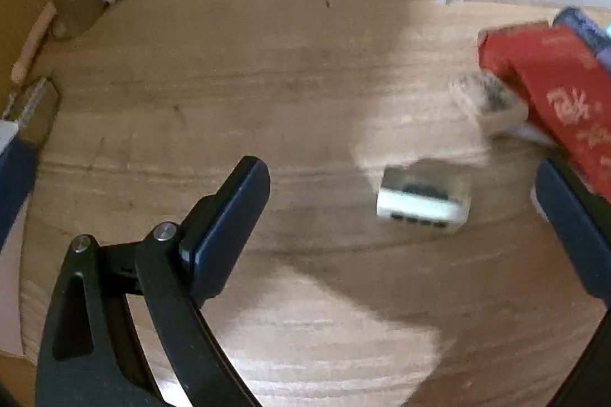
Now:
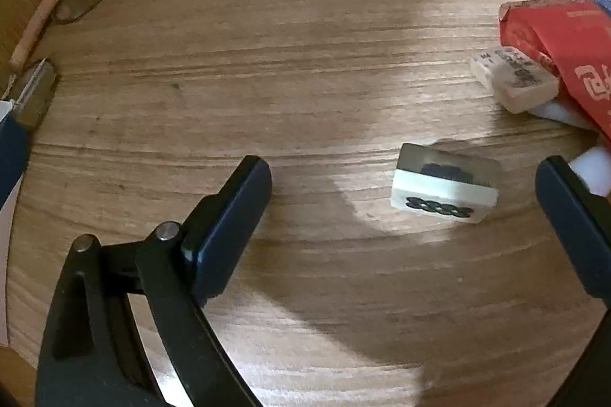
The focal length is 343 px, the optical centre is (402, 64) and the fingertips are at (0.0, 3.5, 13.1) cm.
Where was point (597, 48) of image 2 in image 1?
[569, 74]
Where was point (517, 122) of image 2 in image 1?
[490, 142]
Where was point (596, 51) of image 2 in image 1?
[567, 77]
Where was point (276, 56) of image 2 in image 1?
[270, 78]
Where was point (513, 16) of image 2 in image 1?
[490, 43]
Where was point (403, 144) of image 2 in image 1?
[386, 165]
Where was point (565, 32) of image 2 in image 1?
[538, 59]
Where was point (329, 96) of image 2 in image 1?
[320, 118]
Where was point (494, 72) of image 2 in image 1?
[469, 97]
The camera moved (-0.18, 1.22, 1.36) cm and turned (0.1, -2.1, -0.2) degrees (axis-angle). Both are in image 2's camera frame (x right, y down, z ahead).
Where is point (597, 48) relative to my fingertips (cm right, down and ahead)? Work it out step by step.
In image 1: (569, 74)
Lens distortion: too large to triangulate
Depth ~ 13.9 cm
Right of the camera ~ 9.0 cm
Down from the camera ~ -0.7 cm
Offset = (right, down, depth) - fingertips = (9.0, -0.7, 13.9) - (0.0, 3.5, 13.1) = (9.0, -4.2, 0.8) cm
If I closed now, would that point be between the fingertips? no
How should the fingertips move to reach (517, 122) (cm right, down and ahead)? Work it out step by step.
In image 1: (490, 142)
Lens distortion: small
Without the rotation = (490, 142) rotated by (-0.1, 2.1, 0.2) degrees = (503, 144)
Shift in y = 144 - 122 = 22 px
Pixels from centre = 144 - 64 = 80 px
Depth = (focal length * move down - pixels from centre * move ahead) / shift = (343 * 1.22 - 80 * 1.36) / 22 = (418.46 - 108.8) / 22 = 309.66 / 22 = 14.1 cm
Right of the camera ~ 5.0 cm
Down from the camera ~ 2.5 cm
Offset = (right, down, depth) - fingertips = (5.0, 2.5, 14.1) - (0.0, 3.5, 13.1) = (5.0, -1.0, 1.0) cm
If I closed now, would that point be between the fingertips? maybe
